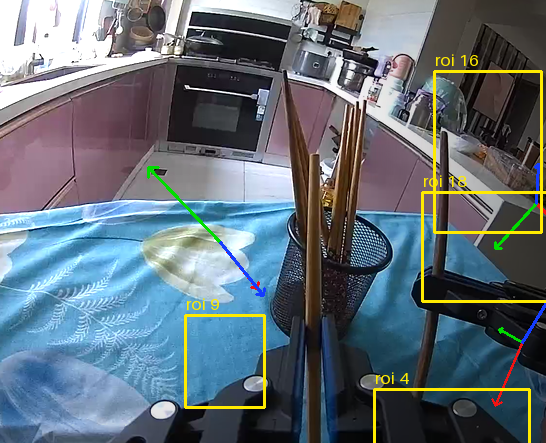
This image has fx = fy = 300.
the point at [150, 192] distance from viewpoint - 1.8 meters.
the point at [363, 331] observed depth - 0.3 meters.
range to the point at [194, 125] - 2.3 meters.
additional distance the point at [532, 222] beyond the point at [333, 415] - 0.6 meters.
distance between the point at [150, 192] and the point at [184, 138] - 0.7 meters.
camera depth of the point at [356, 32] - 2.4 meters.
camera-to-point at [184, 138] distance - 2.4 meters.
